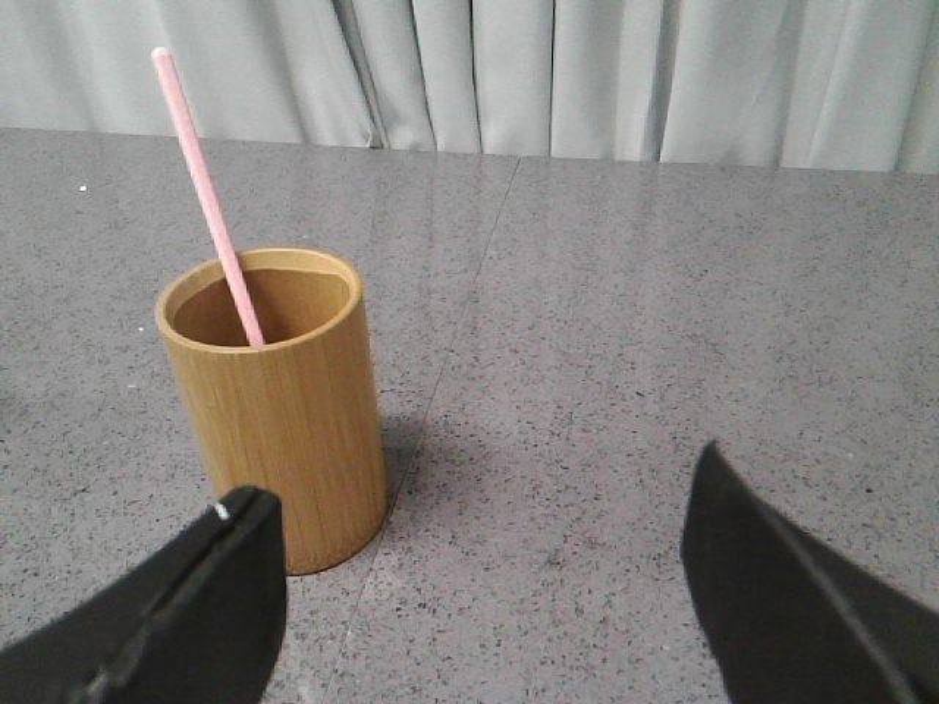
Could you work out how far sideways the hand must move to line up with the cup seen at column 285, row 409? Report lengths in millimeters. 74 mm to the left
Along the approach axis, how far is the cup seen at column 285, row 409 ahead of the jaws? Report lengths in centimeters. 15.7 cm
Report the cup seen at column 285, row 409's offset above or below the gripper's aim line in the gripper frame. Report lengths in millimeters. 56 mm down
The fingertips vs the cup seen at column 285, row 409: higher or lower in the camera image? lower
